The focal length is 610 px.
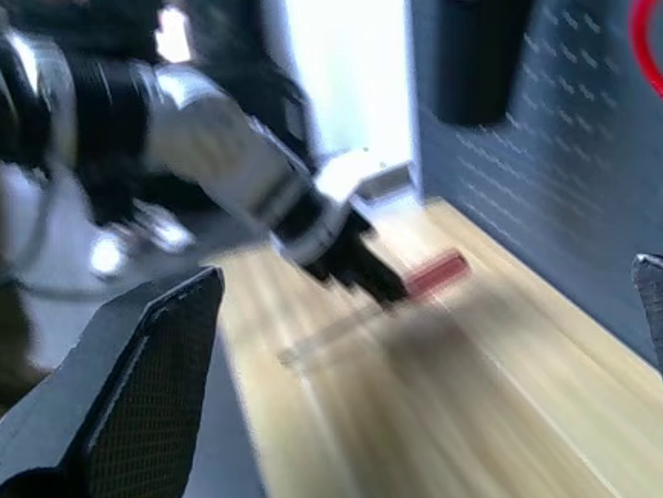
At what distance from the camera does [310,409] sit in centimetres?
44.5

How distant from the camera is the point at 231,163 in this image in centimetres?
40.1

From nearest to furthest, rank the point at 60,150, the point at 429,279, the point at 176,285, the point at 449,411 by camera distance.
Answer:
the point at 176,285
the point at 60,150
the point at 449,411
the point at 429,279

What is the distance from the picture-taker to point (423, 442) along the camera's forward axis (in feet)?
1.320

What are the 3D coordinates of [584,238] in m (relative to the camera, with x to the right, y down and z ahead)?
(0.211, -0.009, 0.488)

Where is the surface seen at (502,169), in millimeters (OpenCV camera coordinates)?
(169, -79, 583)

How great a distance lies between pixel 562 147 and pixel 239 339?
320 mm

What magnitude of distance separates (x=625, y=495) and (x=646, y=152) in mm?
218

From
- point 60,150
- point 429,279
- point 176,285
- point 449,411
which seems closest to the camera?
point 176,285

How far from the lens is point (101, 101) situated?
0.342 meters

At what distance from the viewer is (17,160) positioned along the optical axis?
32.9cm

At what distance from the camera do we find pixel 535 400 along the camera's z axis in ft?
1.381

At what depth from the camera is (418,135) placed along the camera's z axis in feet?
2.521

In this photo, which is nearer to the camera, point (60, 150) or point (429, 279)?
point (60, 150)

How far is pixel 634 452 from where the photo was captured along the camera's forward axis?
0.370 metres

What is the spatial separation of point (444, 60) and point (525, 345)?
0.758 ft

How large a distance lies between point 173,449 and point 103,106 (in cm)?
30.3

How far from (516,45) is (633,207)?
0.144 m

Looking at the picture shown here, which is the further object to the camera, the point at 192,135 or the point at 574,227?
the point at 574,227

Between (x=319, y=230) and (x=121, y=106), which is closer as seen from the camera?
(x=121, y=106)

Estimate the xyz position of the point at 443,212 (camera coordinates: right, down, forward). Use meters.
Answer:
(0.132, -0.044, 0.701)

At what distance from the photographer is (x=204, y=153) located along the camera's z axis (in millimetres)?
387

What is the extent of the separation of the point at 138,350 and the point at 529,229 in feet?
1.774
